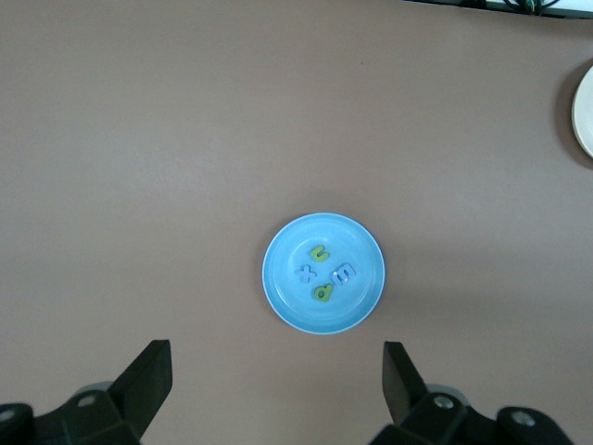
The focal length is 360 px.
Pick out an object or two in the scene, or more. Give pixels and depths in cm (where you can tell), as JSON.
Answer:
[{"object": "blue plate", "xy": [280, 269], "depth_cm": 60.1}, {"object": "cream plate", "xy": [584, 111]}]

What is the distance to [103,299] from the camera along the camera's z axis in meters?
0.60

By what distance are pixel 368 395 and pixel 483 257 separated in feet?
1.02

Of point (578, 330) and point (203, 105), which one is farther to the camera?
point (578, 330)

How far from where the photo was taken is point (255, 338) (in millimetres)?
614

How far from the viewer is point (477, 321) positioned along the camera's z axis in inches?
24.52

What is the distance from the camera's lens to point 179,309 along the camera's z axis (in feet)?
2.00

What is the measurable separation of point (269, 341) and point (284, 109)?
39.2 centimetres

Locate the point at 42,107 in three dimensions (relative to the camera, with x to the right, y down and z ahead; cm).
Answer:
(-42.2, -19.6, 58.4)

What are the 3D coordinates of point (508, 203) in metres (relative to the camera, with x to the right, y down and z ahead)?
(0.358, -0.039, 0.612)

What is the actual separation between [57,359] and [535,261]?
0.84 metres

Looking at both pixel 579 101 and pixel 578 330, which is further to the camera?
pixel 578 330

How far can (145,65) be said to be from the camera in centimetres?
58.5

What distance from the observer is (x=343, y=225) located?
1.950 feet

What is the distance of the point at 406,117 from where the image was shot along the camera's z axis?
0.60 meters

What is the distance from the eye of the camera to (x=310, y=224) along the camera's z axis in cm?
59.4

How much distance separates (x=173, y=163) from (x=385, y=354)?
53.6 cm
